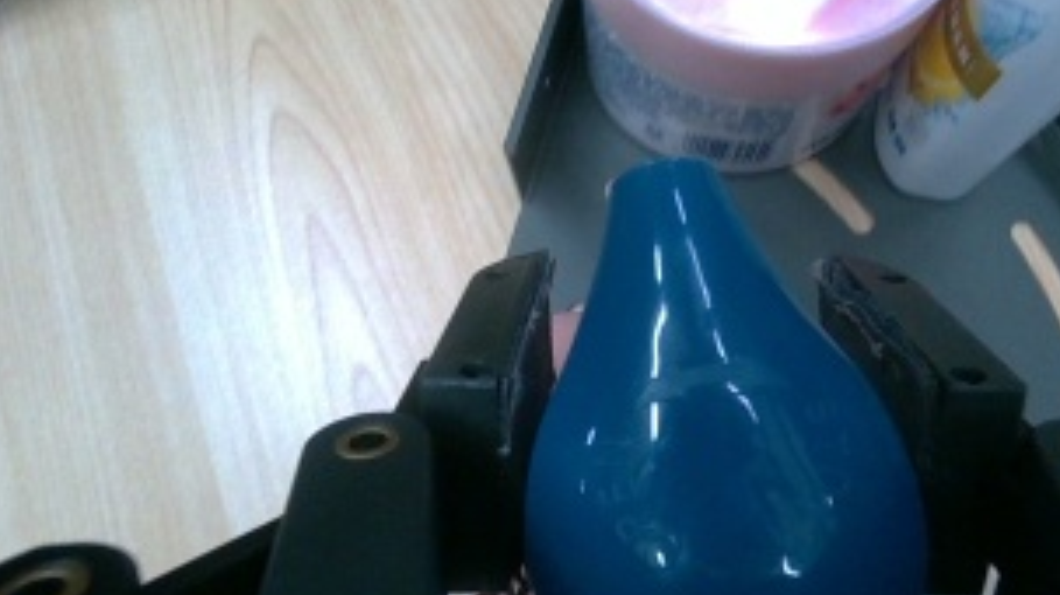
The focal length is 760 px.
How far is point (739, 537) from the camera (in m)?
0.07
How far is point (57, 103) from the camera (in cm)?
24.1
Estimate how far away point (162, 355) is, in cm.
22.0
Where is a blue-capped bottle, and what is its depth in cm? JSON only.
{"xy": [718, 456], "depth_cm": 7.0}
